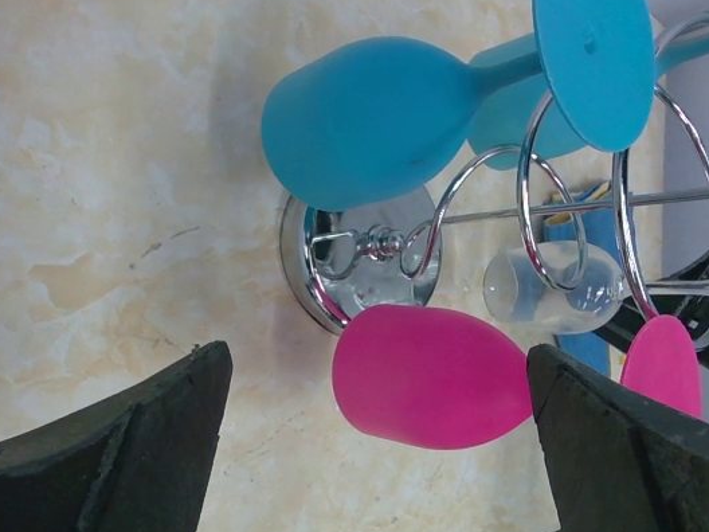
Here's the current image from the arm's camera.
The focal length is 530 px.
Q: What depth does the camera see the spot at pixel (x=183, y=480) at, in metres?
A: I'd estimate 0.115 metres.
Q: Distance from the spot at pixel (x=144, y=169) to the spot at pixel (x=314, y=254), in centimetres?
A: Roughly 11.9 centimetres.
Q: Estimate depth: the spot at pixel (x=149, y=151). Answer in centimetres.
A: Close to 31.6 centimetres.
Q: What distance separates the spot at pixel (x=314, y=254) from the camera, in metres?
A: 0.365 metres.
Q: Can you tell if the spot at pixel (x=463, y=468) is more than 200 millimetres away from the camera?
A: Yes
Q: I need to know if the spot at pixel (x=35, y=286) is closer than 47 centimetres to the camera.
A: Yes
